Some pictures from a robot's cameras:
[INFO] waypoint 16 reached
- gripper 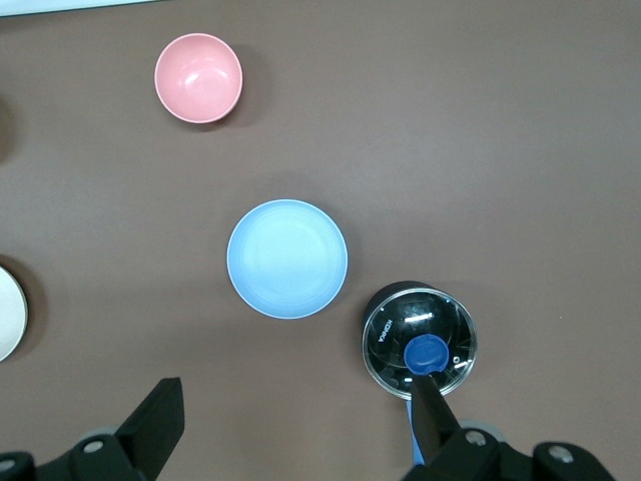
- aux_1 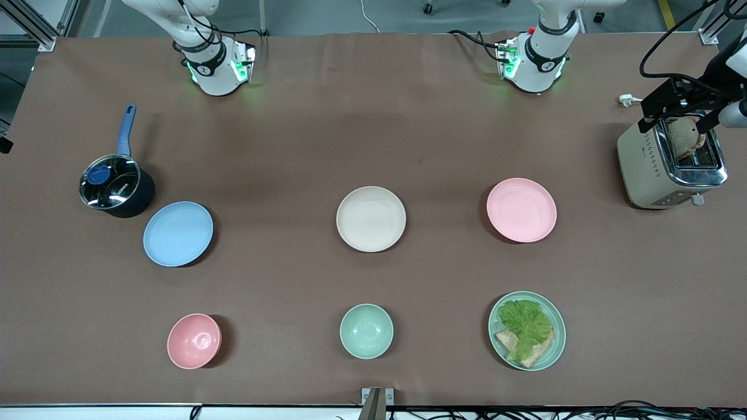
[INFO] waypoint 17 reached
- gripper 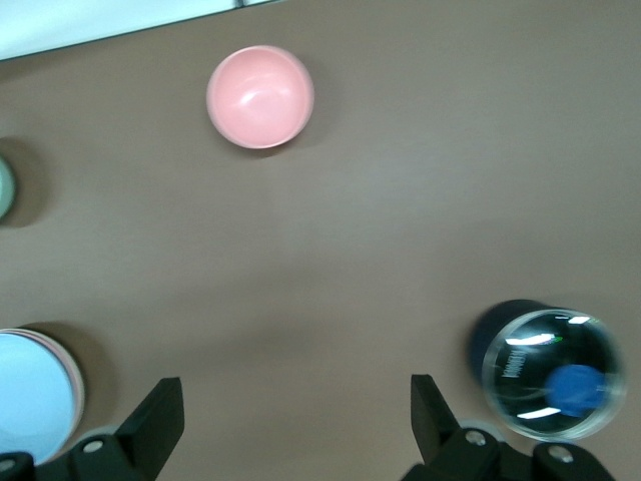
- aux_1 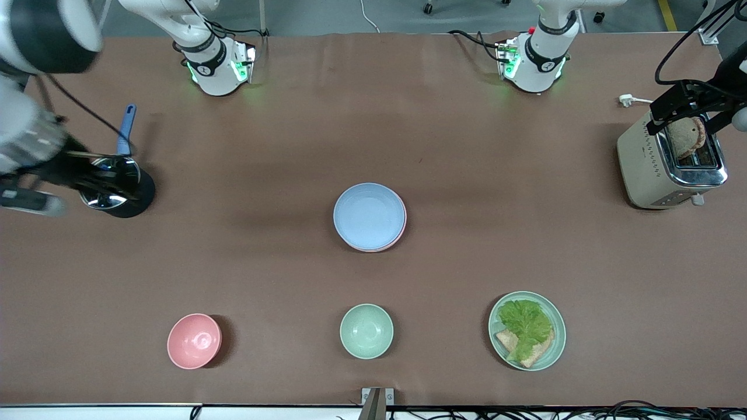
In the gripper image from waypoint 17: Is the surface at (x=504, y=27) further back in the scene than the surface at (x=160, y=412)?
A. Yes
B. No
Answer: A
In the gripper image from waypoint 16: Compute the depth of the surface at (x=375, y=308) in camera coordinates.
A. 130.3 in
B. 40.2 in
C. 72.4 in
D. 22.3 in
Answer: D
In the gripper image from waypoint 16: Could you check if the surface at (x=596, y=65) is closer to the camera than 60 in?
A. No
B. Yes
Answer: B
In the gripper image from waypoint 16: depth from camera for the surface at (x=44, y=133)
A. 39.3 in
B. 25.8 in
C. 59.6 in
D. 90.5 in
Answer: B
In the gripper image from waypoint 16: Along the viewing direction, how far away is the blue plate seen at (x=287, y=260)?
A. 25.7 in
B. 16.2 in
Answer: A
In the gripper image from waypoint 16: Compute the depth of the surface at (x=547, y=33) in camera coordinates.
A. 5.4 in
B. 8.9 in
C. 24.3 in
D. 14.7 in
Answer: C
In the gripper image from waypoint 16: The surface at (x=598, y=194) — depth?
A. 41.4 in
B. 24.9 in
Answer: B
